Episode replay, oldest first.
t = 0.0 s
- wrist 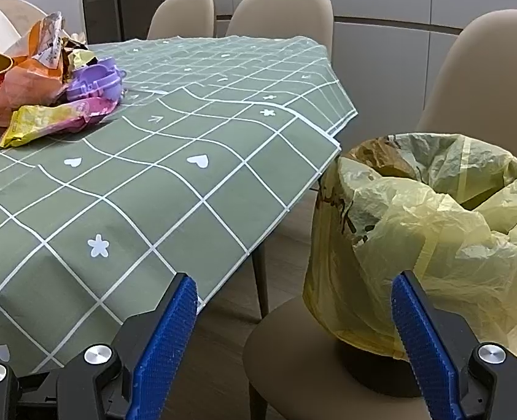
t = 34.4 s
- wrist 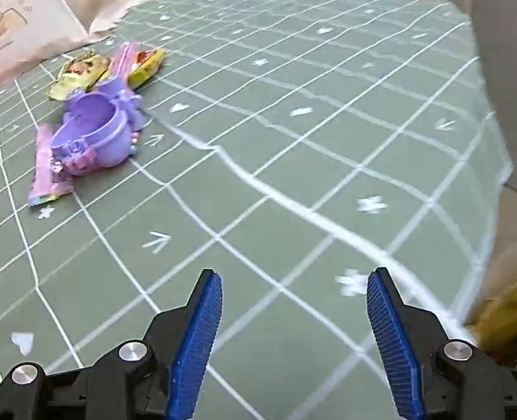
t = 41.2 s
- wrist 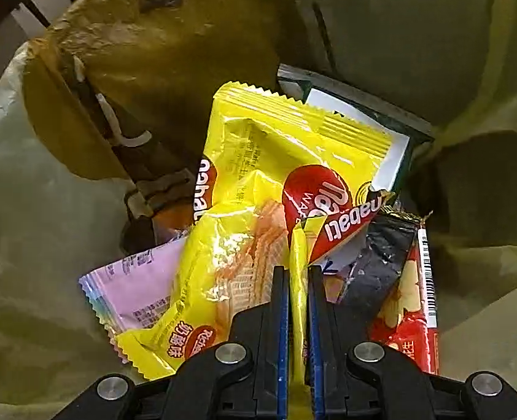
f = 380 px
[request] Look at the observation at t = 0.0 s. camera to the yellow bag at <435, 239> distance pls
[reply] 23.6 centimetres
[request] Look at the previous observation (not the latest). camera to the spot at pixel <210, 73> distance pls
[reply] 35.3 centimetres
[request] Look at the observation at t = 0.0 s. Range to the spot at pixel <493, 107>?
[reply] 49.7 centimetres
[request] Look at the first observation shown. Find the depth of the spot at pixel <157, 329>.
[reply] 9.1 centimetres
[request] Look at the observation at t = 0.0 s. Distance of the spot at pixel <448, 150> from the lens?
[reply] 40.2 centimetres
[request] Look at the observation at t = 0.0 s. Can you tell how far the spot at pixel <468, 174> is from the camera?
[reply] 37.6 centimetres
